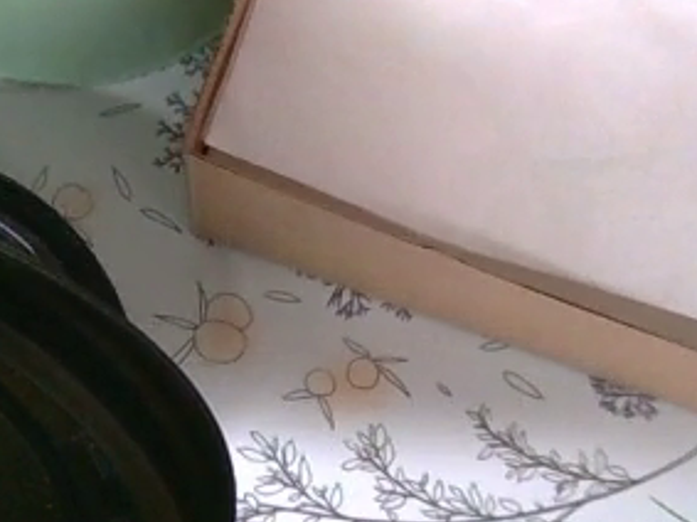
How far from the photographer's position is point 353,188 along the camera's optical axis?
0.162m

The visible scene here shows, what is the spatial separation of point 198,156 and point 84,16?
0.152 feet

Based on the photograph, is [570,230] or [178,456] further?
[570,230]

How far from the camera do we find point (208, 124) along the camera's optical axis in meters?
0.157

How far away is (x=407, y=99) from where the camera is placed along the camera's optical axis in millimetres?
173

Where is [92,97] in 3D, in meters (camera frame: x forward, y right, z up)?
(0.209, -0.057, 0.037)

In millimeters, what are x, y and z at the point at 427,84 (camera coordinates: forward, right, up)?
(175, 13, 31)

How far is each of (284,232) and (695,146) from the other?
73 mm

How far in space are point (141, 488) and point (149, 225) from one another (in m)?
0.125

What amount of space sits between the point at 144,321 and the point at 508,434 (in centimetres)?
7.9

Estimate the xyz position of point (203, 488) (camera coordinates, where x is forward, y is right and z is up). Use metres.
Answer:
(0.091, -0.014, -0.022)

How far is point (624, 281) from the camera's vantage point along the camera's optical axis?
0.554 ft

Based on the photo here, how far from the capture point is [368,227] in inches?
6.20

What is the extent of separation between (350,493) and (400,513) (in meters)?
0.011

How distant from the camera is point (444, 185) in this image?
0.168 metres

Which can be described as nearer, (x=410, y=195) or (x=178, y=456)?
(x=178, y=456)

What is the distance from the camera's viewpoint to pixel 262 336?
20.4 centimetres

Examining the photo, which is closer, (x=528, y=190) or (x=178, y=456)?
(x=178, y=456)

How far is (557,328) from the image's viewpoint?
0.178 m

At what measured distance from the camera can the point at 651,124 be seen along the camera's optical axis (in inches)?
7.02
